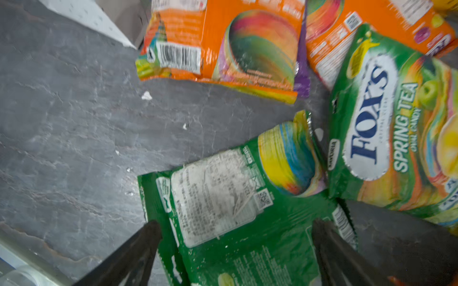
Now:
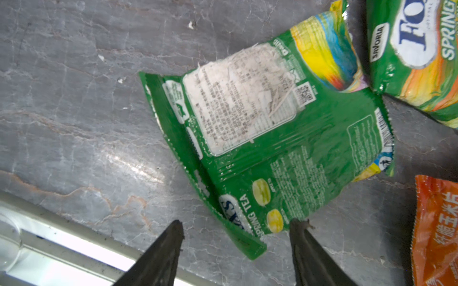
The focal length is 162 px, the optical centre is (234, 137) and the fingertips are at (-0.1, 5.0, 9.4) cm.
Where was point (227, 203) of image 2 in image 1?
out of view
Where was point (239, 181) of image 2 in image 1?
[207, 273]
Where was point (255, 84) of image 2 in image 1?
[223, 189]
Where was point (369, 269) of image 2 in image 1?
out of view
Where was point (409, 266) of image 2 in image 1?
out of view
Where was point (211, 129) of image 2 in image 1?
[186, 223]
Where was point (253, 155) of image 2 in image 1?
[219, 251]
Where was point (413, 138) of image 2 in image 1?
[393, 228]
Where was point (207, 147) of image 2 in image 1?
[182, 238]
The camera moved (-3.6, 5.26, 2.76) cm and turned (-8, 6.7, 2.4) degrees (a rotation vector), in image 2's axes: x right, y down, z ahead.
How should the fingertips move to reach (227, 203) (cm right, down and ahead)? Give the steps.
In image 1: out of view, so can't triangulate
Depth ≈ 10.5 cm
Right of the camera ≈ -0.5 cm
Down from the camera ≈ 4.0 cm
Offset = (right, down, depth) − fingertips = (-0.5, 4.0, 10.5) − (-0.1, 5.0, 9.4) = (-0.4, -1.0, 1.1) cm
Is that point where the fingertips would close? maybe
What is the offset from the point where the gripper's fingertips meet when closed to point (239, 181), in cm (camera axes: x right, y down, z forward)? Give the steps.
In image 1: (207, 273)
Lens distortion: small, but non-square pixels can throw off triangulation
Depth ≈ 10.4 cm
Right of the camera = (x − centre x) × depth ÷ focal length = (239 − 234) × 10.4 ÷ 162 = 0.3 cm
Down from the camera = (y − centre y) × depth ÷ focal length = (181 − 137) × 10.4 ÷ 162 = 2.8 cm
Offset = (right, down, depth) − fingertips = (0.3, 2.8, 10.4) − (-0.1, 5.0, 9.4) = (0.4, -2.2, 1.0) cm
Is that point where the fingertips would close? no
